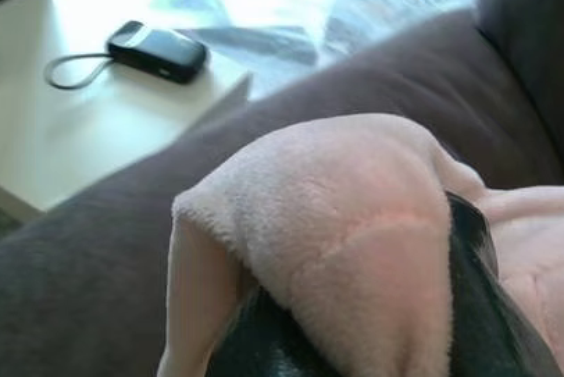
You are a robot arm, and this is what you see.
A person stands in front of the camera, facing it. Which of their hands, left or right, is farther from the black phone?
Left
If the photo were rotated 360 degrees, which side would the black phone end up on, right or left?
Left
